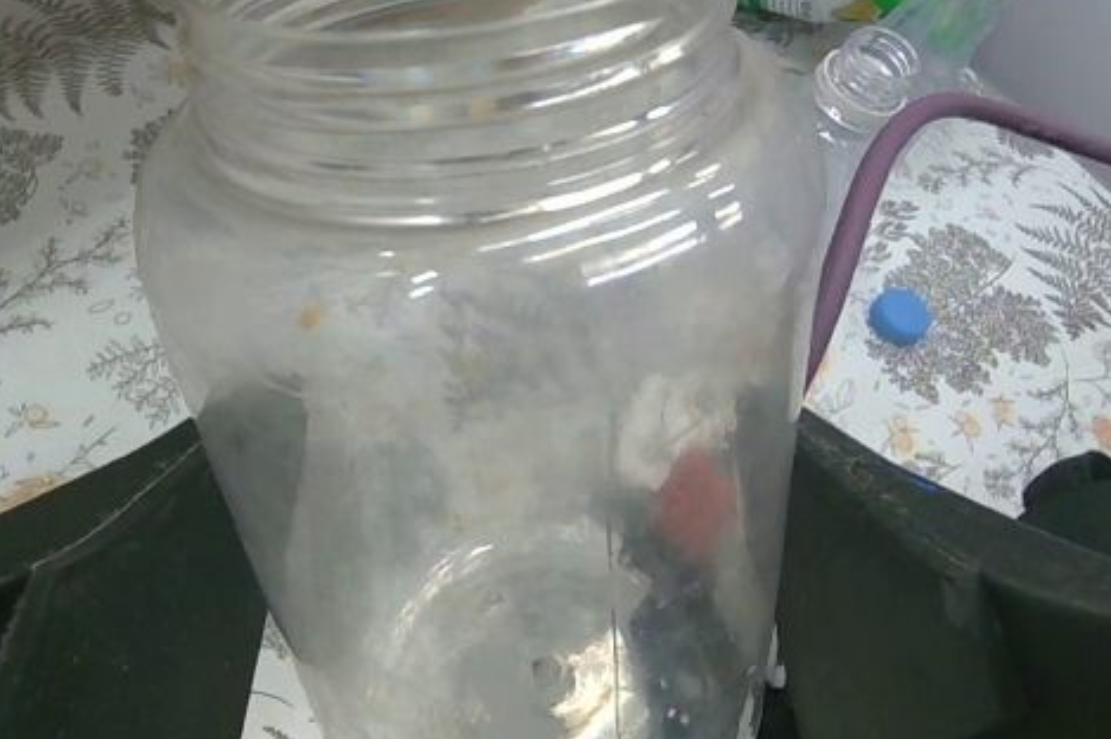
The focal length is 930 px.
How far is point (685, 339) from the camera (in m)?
0.077
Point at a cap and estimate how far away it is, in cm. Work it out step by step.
Location: (896, 316)
Endpoints: (879, 295), (921, 337)
Size in pixels = √((921 − 879)² + (337 − 295)²) = 59 px
Physical size ≈ 3.2 cm
Distance = focal length × physical size ÷ size in pixels = 930 × 3.2 ÷ 59 = 50.4 cm
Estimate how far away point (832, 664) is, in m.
0.106
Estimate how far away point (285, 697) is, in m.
0.337
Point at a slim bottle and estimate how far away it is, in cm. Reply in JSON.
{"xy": [955, 3], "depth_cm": 40.8}
